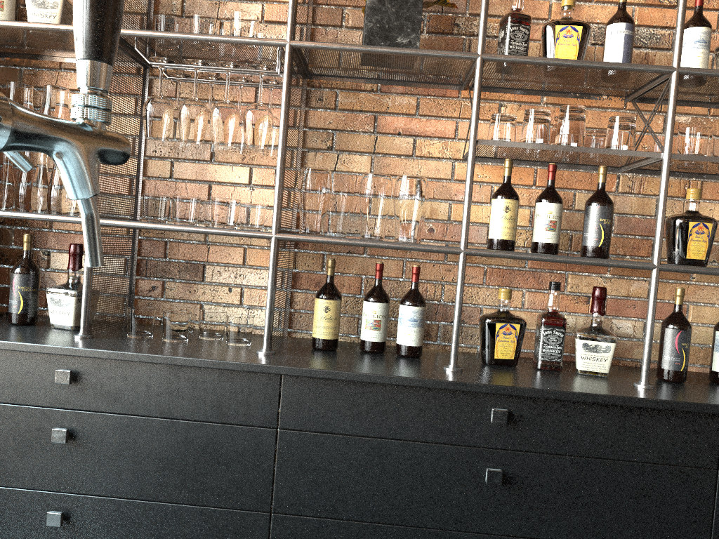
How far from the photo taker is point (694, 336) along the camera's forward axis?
2176mm

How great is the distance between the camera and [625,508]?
173 centimetres

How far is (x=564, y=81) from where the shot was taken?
2.16 metres

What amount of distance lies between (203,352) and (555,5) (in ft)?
5.44

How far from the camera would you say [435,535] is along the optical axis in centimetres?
175

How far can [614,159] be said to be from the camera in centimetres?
217

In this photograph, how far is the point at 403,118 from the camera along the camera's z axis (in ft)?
7.19

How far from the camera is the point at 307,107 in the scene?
2218 millimetres

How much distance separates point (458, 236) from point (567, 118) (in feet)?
1.76

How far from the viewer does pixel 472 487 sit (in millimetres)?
1743

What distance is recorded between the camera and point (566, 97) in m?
2.16

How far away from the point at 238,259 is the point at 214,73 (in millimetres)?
666

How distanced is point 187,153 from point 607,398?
1.59 metres

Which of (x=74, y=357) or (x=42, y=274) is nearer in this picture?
(x=74, y=357)

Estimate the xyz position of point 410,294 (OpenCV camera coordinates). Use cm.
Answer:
(16, 8, 200)

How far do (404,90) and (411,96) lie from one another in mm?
36

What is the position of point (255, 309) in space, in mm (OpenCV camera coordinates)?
(-376, 143, 2243)

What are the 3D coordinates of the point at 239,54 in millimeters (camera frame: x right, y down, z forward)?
(-407, -732, 2117)

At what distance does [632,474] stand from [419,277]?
2.98 feet

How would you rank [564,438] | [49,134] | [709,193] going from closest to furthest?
[49,134] < [564,438] < [709,193]

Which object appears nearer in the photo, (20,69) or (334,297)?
(334,297)

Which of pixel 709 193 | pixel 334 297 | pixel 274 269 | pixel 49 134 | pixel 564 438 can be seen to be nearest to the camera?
pixel 49 134
